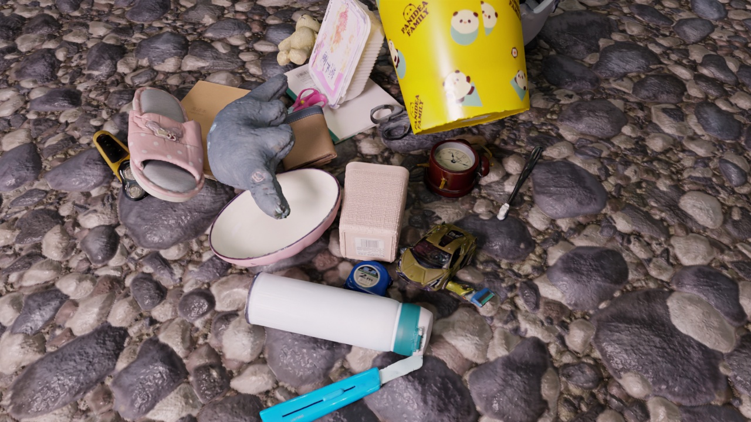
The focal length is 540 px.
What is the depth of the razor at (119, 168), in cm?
82.3
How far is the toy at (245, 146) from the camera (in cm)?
80.7
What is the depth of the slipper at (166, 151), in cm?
81.5
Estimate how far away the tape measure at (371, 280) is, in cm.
71.7
